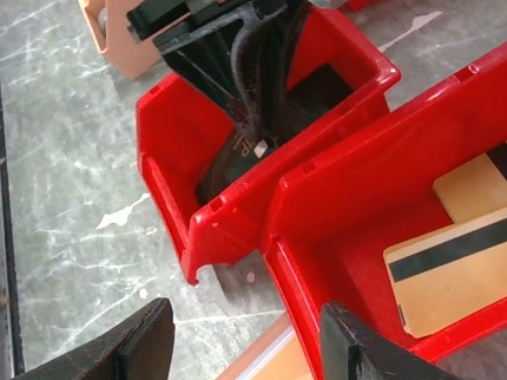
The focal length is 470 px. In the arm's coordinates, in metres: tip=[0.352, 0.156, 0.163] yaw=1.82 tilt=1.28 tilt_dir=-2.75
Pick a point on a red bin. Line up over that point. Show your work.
Red bin: at (361, 197)
Where the gripper would land: (364, 364)
Offset right in the image ≈ 0.013 m
Offset up in the image ≈ 0.092 m
Image right, in the arm's axes = (cos(yaw), sin(yaw)) = (cos(1.82), sin(1.82)) = (-0.247, 0.969)
Image up, in the arm's axes = (-sin(yaw), cos(yaw)) = (-0.969, -0.247)
Move = offset right · image right + offset up · image up = 0.013 · (-0.247, 0.969) + 0.092 · (-0.969, -0.247) = (-0.092, -0.010) m
Target = tip + move = (0.352, 0.156) + (-0.092, -0.010) = (0.260, 0.146) m
Distance to move = √((-0.092)² + (-0.010)²) = 0.093 m
Lined up before the move (within 0.02 m)? 0.093 ≥ 0.02, so no
